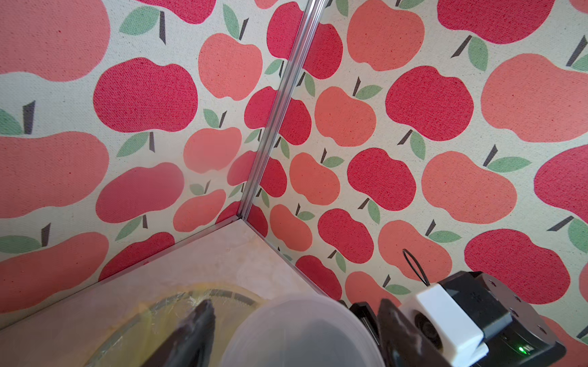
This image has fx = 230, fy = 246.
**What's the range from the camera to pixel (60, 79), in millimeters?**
Its depth is about 319 mm.

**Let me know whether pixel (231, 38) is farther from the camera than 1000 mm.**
No.

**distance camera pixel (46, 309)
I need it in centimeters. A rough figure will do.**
45 cm from the camera.

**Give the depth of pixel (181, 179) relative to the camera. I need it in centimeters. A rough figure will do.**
Its depth is about 59 cm.

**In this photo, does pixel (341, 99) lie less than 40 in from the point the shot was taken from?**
Yes.

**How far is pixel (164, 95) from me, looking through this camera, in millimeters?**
Approximately 447 mm.

